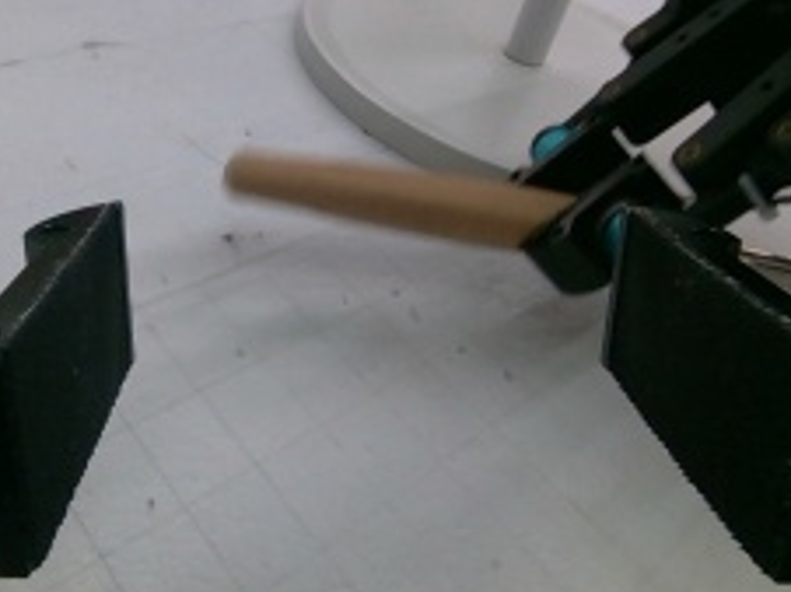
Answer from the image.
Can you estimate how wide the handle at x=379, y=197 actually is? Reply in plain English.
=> 1.7 cm, roughly.
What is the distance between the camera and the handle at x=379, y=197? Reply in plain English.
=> 21.0 cm.
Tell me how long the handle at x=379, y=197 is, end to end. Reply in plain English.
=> I make the handle at x=379, y=197 about 9.0 cm.
